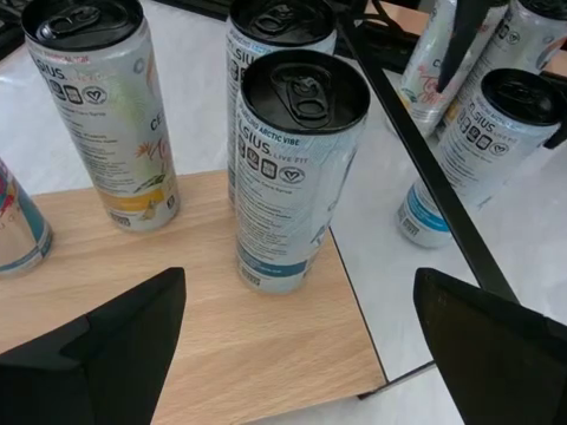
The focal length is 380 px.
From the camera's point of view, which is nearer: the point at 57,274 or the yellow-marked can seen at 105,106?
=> I'd say the yellow-marked can seen at 105,106.
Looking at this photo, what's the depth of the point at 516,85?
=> Close to 25.8 centimetres.
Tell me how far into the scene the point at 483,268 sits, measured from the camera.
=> I'd estimate 15.1 centimetres.
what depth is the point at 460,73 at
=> Somewhere near 38.1 centimetres.
